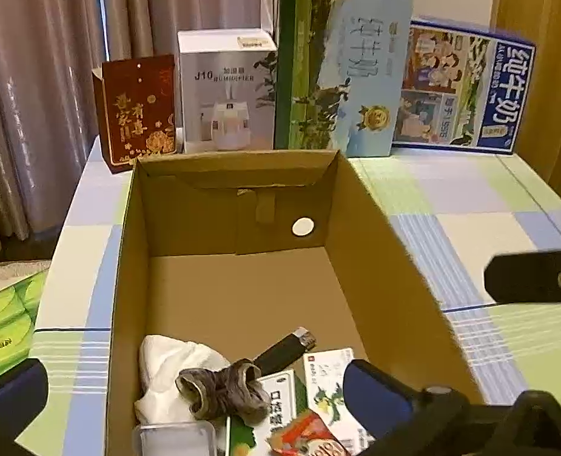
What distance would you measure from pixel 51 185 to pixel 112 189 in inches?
46.42

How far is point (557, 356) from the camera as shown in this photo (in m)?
0.43

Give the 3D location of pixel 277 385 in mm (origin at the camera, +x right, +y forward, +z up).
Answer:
(0, 321, -116)

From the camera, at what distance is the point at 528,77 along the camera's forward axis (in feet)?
2.35

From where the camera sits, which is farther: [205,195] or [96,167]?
[96,167]

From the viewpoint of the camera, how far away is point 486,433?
8.6 centimetres

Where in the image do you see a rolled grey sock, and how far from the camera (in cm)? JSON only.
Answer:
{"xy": [223, 390], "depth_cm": 29.6}

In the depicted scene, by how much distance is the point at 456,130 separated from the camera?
77.2 cm

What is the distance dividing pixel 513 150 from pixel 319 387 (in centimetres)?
71.2

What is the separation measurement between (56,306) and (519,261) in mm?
430

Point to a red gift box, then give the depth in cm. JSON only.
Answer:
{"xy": [138, 111], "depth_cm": 60.8}

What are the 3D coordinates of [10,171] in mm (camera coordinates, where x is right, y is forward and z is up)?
(-1008, 1484, 230)

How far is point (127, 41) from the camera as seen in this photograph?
1355mm

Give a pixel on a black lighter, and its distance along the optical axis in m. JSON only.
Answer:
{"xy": [284, 348], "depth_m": 0.395}

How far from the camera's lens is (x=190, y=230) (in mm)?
488

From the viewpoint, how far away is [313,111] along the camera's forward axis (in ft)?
2.19

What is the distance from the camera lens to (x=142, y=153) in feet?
2.13

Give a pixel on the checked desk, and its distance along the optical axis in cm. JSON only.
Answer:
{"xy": [511, 208], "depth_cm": 65.8}

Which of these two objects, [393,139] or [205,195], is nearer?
[205,195]

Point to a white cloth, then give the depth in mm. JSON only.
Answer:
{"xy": [174, 360], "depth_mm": 328}

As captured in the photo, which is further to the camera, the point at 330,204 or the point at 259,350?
the point at 330,204

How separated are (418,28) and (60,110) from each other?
130.6cm

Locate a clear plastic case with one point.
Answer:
[174,451]
